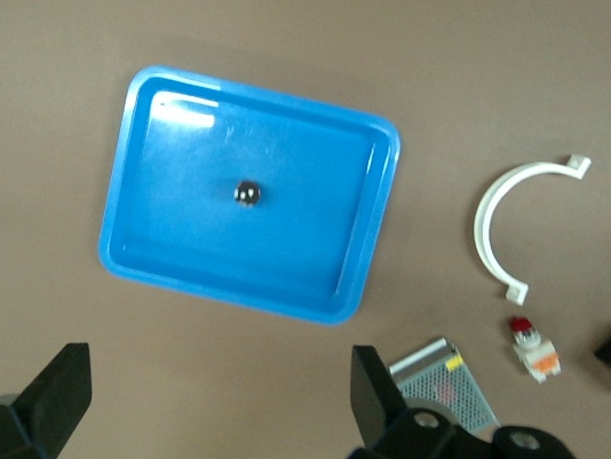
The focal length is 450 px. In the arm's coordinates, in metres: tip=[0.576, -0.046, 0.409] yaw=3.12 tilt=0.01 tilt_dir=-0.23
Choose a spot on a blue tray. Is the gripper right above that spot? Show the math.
Blue tray: at (184, 230)
Where the gripper would land: (243, 222)
Offset right in the image ≈ -0.077 m
Offset up in the image ≈ -0.009 m
Image right, in the arm's axes = (cos(yaw), sin(yaw)) = (cos(3.12), sin(3.12)) = (-1.000, 0.022)
Image up, in the arm's axes = (-sin(yaw), cos(yaw)) = (-0.022, -1.000)
Move = offset right * image right + offset up * image up = -0.077 * (-1.000, 0.022) + (-0.009) * (-0.022, -1.000) = (0.077, 0.007) m
Goal = tip + move = (0.576, -0.046) + (0.077, 0.007) = (0.653, -0.039) m
Length of the move = sqrt(0.077^2 + 0.007^2) = 0.077 m
Lined up (within 0.02 m)? 0.077 >= 0.02, so no
